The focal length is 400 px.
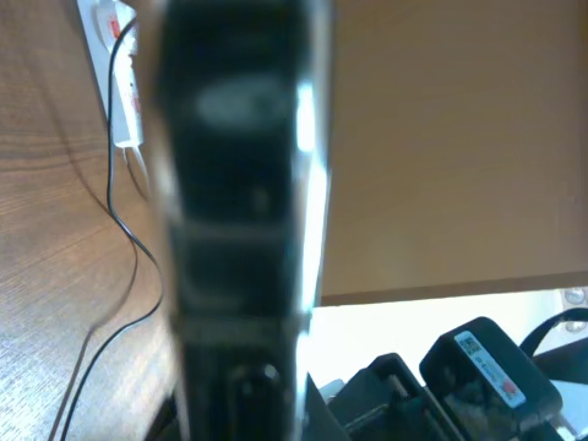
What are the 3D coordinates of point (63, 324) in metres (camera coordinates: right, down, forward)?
(-0.192, 0.086, 0.315)

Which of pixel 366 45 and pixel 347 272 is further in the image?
pixel 347 272

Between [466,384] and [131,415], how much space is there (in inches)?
13.62

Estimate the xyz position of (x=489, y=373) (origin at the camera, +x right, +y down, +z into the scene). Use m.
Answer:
(0.083, 0.065, 0.174)

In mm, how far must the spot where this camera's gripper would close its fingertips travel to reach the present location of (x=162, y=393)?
439

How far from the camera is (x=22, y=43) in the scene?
319 millimetres

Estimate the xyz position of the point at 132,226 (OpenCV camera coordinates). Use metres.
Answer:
(-0.191, 0.006, 0.459)

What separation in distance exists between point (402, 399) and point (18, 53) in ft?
1.25

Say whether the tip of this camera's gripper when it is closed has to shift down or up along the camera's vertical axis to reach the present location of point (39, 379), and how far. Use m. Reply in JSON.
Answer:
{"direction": "down", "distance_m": 0.084}

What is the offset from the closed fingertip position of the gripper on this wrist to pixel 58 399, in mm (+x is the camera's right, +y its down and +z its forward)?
(-178, 107, 202)

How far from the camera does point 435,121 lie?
838 millimetres

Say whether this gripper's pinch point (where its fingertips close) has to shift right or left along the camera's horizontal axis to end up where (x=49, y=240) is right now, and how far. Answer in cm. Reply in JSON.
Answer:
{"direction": "left", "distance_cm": 19.6}

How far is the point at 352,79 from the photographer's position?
81.5 centimetres

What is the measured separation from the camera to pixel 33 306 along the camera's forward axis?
287 mm

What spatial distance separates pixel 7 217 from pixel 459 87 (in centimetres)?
81.6

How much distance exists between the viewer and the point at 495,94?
2.719ft

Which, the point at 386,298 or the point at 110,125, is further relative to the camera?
the point at 386,298

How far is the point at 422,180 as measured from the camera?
34.12 inches

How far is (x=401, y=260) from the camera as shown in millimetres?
909

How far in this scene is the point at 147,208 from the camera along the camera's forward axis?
1.659 feet

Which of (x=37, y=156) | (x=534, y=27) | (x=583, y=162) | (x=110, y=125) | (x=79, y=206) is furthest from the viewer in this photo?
(x=583, y=162)

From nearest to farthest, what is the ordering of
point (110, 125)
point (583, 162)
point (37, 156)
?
point (37, 156), point (110, 125), point (583, 162)

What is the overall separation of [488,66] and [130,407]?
0.85 metres

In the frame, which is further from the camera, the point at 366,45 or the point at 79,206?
the point at 366,45

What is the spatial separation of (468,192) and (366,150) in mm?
239

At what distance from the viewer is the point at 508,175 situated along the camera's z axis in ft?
2.85

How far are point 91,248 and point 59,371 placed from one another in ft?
0.38
